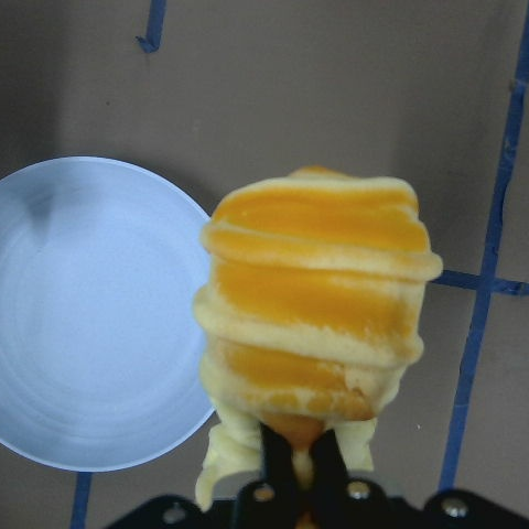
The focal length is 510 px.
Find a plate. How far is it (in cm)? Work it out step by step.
Position in the image: (68, 336)
Opposite edges: (67, 158), (74, 470)
Span in pixels = sqrt((74 - 67)^2 + (470 - 158)^2) = 312 px
Real span: about 20.0 cm
Distance = focal length * real span / span in pixels = 510 * 20.0 / 312 = 32.7 cm
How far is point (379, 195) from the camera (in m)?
0.138
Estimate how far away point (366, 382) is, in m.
0.130
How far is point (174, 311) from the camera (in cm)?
34.5
